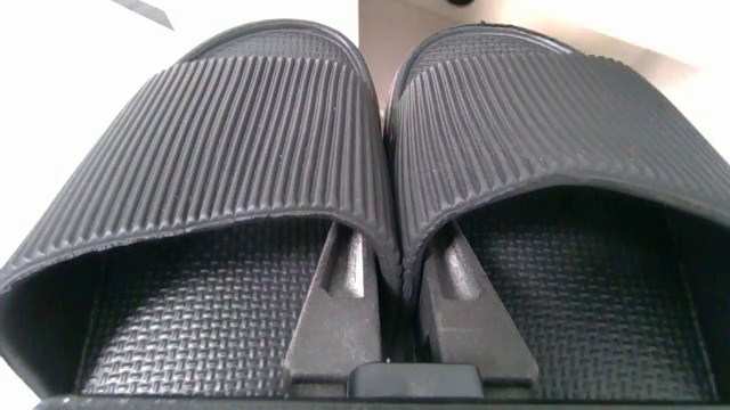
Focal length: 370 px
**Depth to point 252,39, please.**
131 mm

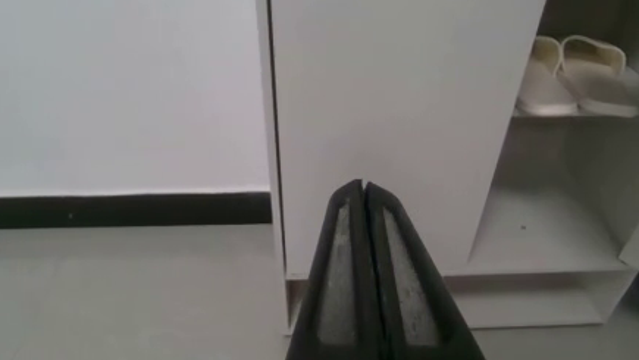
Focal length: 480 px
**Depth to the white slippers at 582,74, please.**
665 mm

